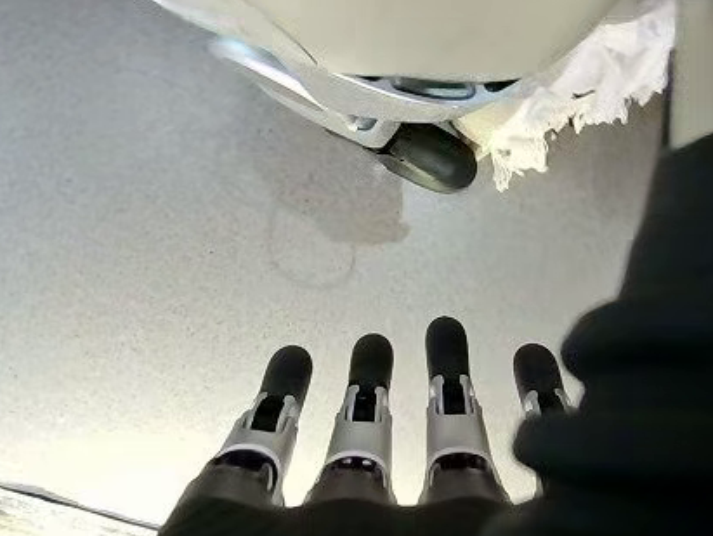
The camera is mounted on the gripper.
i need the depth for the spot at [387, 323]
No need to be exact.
57 centimeters

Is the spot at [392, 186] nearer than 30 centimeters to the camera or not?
no

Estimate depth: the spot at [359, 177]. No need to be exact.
56 centimeters

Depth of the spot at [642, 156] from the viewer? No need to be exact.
52 centimeters

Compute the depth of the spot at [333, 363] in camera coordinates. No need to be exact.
58 centimeters

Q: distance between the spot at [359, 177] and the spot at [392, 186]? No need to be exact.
4 centimeters

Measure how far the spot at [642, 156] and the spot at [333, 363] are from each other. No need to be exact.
39 centimeters

